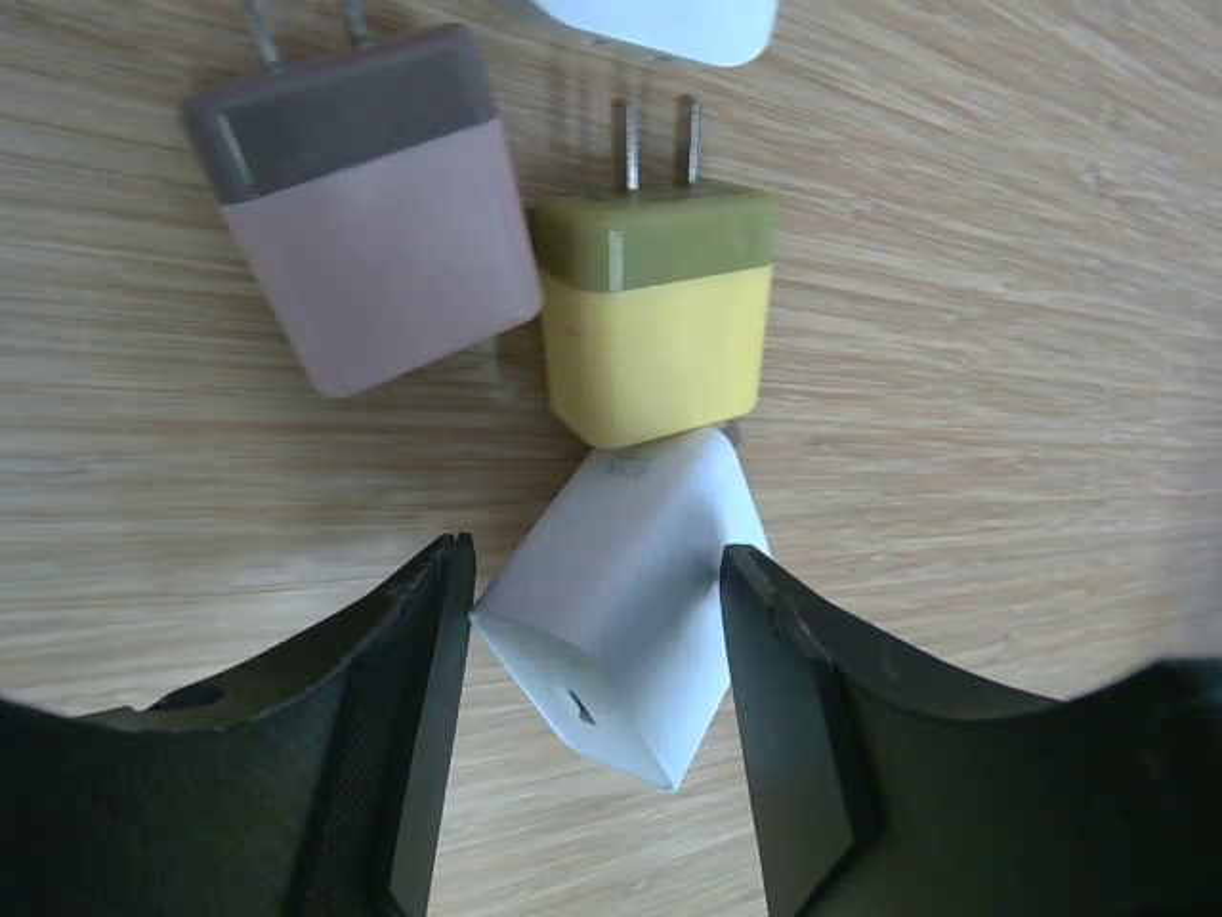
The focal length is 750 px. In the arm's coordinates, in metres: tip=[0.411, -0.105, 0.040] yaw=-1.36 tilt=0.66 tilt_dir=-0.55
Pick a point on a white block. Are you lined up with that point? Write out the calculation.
White block: pixel (600, 616)
Going straight down, the gripper lands at: (595, 554)
Gap right in the picture ≈ -0.010 m
Gap up in the picture ≈ 0.001 m
Picture right, in the arm's axes = (cos(yaw), sin(yaw)) = (cos(-1.36), sin(-1.36)) = (0.209, -0.978)
Picture up, in the arm's axes = (-sin(yaw), cos(yaw)) = (0.978, 0.209)
Move = gap right × picture right + gap up × picture up = -0.010 × (0.209, -0.978) + 0.001 × (0.978, 0.209) = (-0.001, 0.010) m
New position = tip + move = (0.411, -0.105) + (-0.001, 0.010) = (0.410, -0.095) m
Distance to move = √((-0.001)² + 0.010²) = 0.010 m
Lined up (within 0.02 m)? 0.010 < 0.02, so yes
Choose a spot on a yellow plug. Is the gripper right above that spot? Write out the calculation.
Yellow plug: pixel (655, 272)
Going straight down, the gripper lands at: (595, 554)
Gap right in the picture ≈ 0.011 m
Gap up in the picture ≈ 0.054 m
Picture right, in the arm's axes = (cos(yaw), sin(yaw)) = (cos(-1.36), sin(-1.36)) = (0.209, -0.978)
Picture up, in the arm's axes = (-sin(yaw), cos(yaw)) = (0.978, 0.209)
Move = gap right × picture right + gap up × picture up = 0.011 × (0.209, -0.978) + 0.054 × (0.978, 0.209) = (0.055, 0.001) m
New position = tip + move = (0.411, -0.105) + (0.055, 0.001) = (0.466, -0.104) m
Distance to move = √(0.055² + 0.001²) = 0.055 m
Lined up (within 0.02 m)? 0.055 ≥ 0.02, so no
